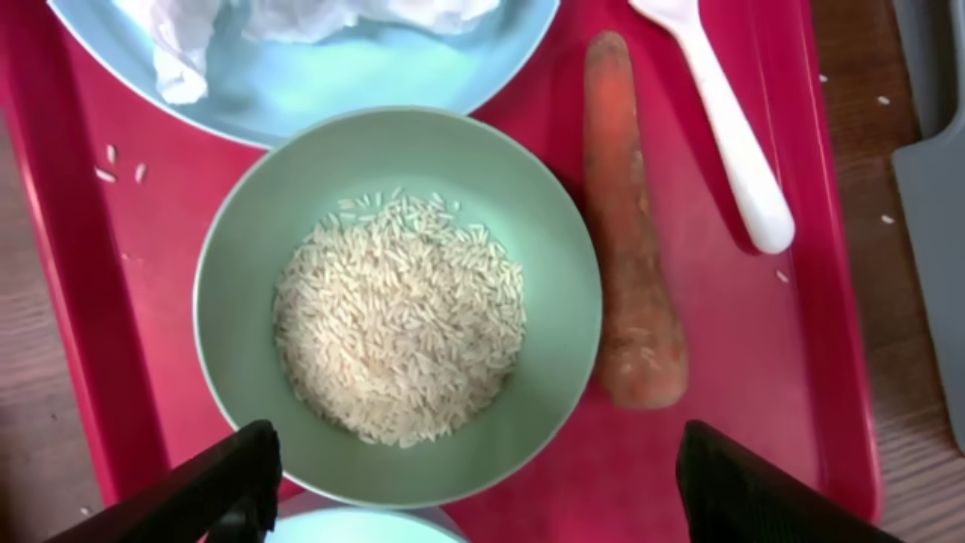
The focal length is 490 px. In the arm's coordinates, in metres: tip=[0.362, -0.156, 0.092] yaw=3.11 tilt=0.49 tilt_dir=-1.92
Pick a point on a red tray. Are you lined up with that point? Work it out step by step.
Red tray: pixel (778, 386)
Where the gripper would land: (442, 368)
Gap right in the image ≈ 0.158 m
Gap up in the image ≈ -0.016 m
Image right, in the arm's axes = (cos(yaw), sin(yaw)) = (cos(3.11), sin(3.11)) = (-1.000, 0.032)
Image up, in the arm's axes = (-sin(yaw), cos(yaw)) = (-0.032, -1.000)
Move = gap right × image right + gap up × image up = 0.158 × (-1.000, 0.032) + (-0.016) × (-0.032, -1.000) = (-0.157, 0.021) m
Target = tip + move = (0.362, -0.156) + (-0.157, 0.021) = (0.205, -0.135) m
Distance to move = √((-0.157)² + 0.021²) = 0.158 m
Lined up (within 0.02 m)? 0.158 ≥ 0.02, so no
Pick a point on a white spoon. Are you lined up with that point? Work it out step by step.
White spoon: pixel (769, 210)
Where the gripper would land: (442, 368)
Gap right in the image ≈ 0.142 m
Gap up in the image ≈ 0.064 m
Image right, in the arm's axes = (cos(yaw), sin(yaw)) = (cos(3.11), sin(3.11)) = (-1.000, 0.032)
Image up, in the arm's axes = (-sin(yaw), cos(yaw)) = (-0.032, -1.000)
Move = gap right × image right + gap up × image up = 0.142 × (-1.000, 0.032) + 0.064 × (-0.032, -1.000) = (-0.144, -0.059) m
Target = tip + move = (0.362, -0.156) + (-0.144, -0.059) = (0.218, -0.215) m
Distance to move = √((-0.144)² + (-0.059)²) = 0.156 m
Lined up (within 0.02 m)? 0.156 ≥ 0.02, so no
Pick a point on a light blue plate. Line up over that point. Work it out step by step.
Light blue plate: pixel (383, 65)
Where the gripper would land: (442, 368)
Gap right in the image ≈ -0.023 m
Gap up in the image ≈ 0.112 m
Image right, in the arm's axes = (cos(yaw), sin(yaw)) = (cos(3.11), sin(3.11)) = (-1.000, 0.032)
Image up, in the arm's axes = (-sin(yaw), cos(yaw)) = (-0.032, -1.000)
Move = gap right × image right + gap up × image up = -0.023 × (-1.000, 0.032) + 0.112 × (-0.032, -1.000) = (0.019, -0.113) m
Target = tip + move = (0.362, -0.156) + (0.019, -0.113) = (0.381, -0.269) m
Distance to move = √(0.019² + (-0.113)²) = 0.115 m
Lined up before the move (within 0.02 m)? 0.115 ≥ 0.02, so no
